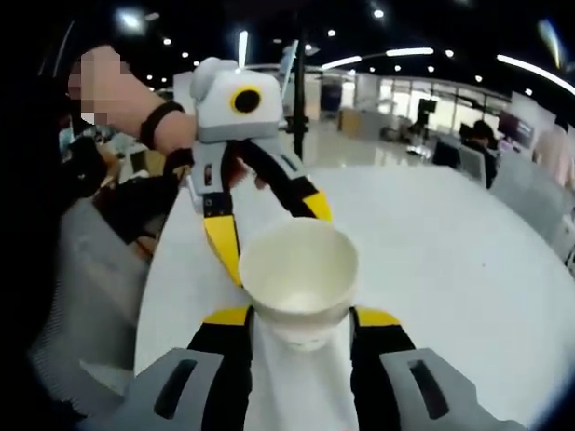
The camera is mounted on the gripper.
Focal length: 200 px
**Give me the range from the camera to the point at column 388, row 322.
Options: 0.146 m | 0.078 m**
0.078 m

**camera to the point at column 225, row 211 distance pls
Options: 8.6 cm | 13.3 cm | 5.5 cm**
13.3 cm

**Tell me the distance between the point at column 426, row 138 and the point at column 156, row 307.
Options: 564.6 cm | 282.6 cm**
564.6 cm

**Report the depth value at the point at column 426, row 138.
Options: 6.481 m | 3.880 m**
3.880 m

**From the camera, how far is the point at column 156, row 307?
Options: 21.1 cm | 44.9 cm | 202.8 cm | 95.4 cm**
21.1 cm

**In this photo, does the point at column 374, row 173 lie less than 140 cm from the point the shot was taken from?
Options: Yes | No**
Yes

